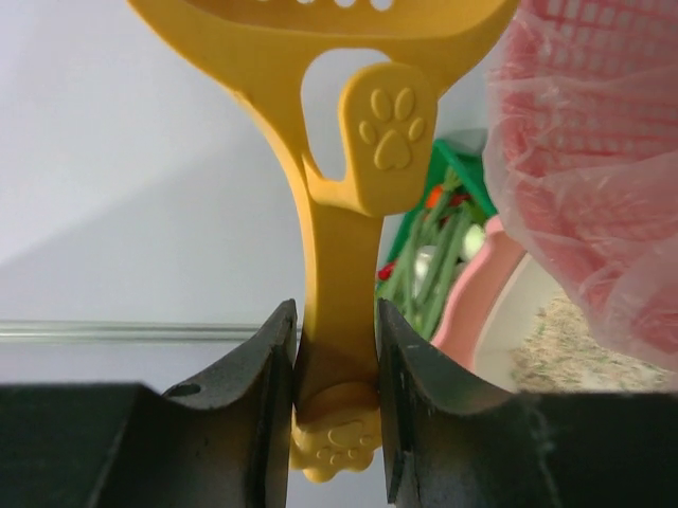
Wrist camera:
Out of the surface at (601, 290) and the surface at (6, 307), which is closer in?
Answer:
surface at (601, 290)
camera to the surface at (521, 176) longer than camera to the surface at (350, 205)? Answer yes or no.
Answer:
Yes
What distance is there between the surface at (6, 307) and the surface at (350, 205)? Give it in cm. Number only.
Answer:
90.7
